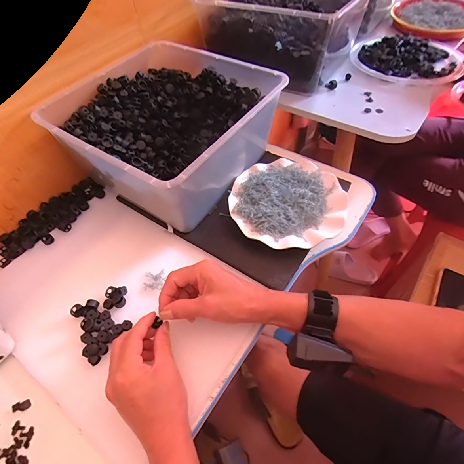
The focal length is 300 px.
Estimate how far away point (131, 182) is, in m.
0.457
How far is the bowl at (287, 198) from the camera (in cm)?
49.8
